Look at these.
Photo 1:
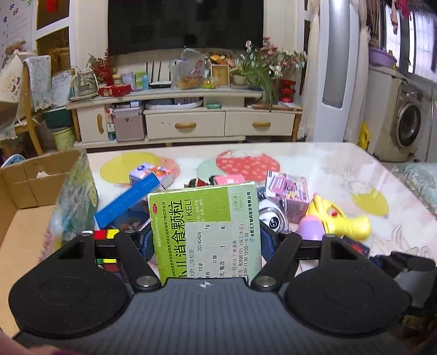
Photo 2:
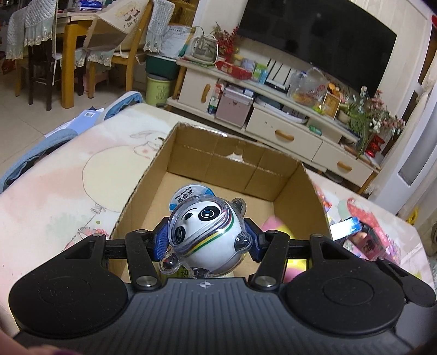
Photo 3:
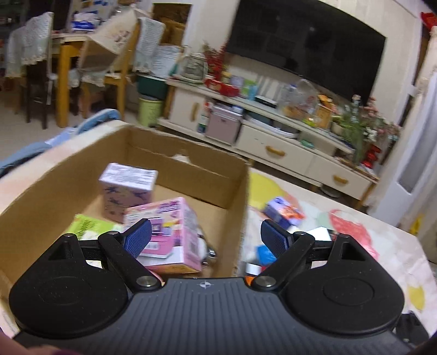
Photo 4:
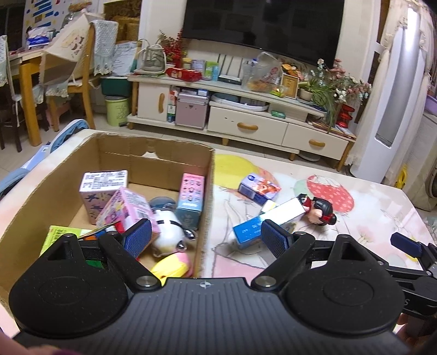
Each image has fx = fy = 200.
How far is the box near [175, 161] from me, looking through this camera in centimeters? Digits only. 34
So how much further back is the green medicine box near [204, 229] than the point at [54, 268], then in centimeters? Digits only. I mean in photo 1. 6
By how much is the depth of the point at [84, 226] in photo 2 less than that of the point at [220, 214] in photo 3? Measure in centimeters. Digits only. 9
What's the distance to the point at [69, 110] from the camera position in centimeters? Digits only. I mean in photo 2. 126
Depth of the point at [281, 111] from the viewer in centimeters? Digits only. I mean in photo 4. 132
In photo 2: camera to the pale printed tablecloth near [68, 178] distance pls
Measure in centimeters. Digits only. 29
